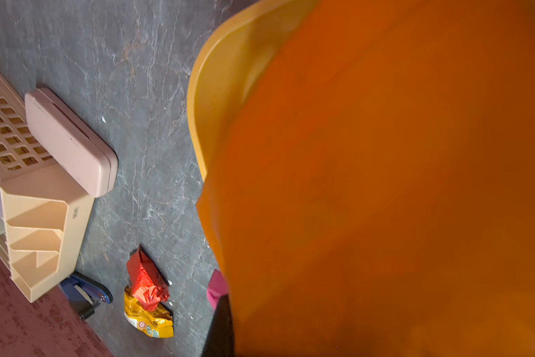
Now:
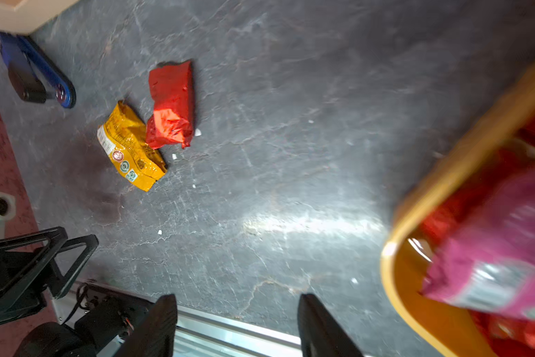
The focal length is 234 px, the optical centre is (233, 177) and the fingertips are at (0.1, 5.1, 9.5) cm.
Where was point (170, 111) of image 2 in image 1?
[142, 286]
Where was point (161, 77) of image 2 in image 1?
[130, 266]
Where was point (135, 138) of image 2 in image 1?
[142, 308]
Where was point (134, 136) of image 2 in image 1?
[141, 308]
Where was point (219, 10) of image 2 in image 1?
[133, 213]
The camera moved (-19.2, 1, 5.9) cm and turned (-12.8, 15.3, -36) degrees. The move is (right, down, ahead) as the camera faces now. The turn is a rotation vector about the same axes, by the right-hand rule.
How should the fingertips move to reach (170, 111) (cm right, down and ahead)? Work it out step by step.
Match in image 1: (142, 286)
Lens distortion: small
With the camera's turn undone = (142, 286) rotated by (12.8, -15.3, 36) degrees = (30, 142)
Shift in x = 30 − 170 = -140 px
Pixels from centre = 30 − 233 = -203 px
Depth = (focal length × move right − pixels from centre × move ahead) / shift = (234 × (-19.2) − (-203) × 5.9) / (-140) = (-4492.8 − (-1197.7)) / (-140) = -3295.1 / (-140) = 23.5 cm
Right of the camera ≈ -6.3 cm
Down from the camera ≈ -6.2 cm
Offset = (right, down, depth) − fingertips = (-6.3, -6.2, 23.5) − (0.1, 5.1, 9.5) = (-6.4, -11.3, 14.0) cm
Would closing now pinch that exact spot? no
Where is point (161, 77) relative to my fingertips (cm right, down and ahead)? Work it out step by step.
Match in image 1: (130, 266)
Lens distortion: small
With the camera's turn undone = (130, 266) rotated by (12.8, -15.3, 36) degrees = (27, 115)
Shift in x = 27 − 161 = -134 px
Pixels from centre = 27 − 233 = -206 px
Depth = (focal length × move right − pixels from centre × move ahead) / shift = (234 × (-19.2) − (-206) × 5.9) / (-134) = (-4492.8 − (-1215.4)) / (-134) = -3277.4 / (-134) = 24.5 cm
Right of the camera ≈ -7.6 cm
Down from the camera ≈ -9.7 cm
Offset = (right, down, depth) − fingertips = (-7.6, -9.7, 24.5) − (0.1, 5.1, 9.5) = (-7.7, -14.8, 15.0) cm
Would closing now pinch that exact spot? no
